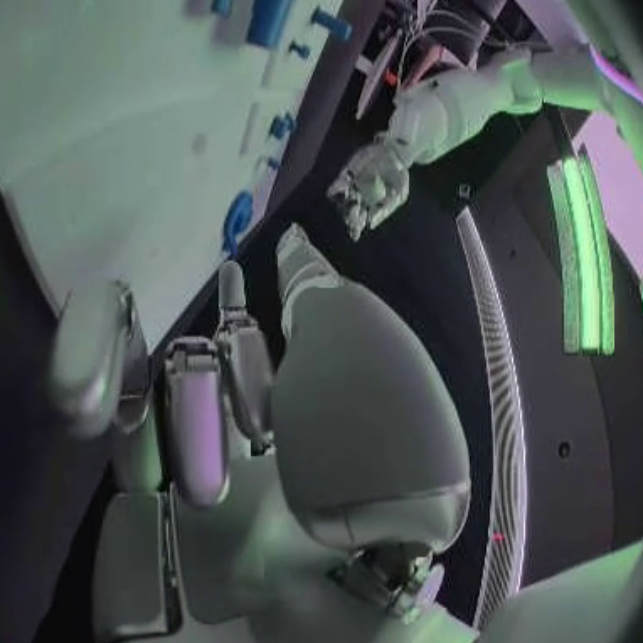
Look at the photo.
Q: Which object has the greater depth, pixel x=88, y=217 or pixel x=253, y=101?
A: pixel x=253, y=101
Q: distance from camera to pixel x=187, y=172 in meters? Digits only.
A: 0.15
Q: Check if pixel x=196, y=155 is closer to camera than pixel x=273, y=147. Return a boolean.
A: True
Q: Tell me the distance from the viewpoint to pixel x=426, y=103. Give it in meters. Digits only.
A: 0.30
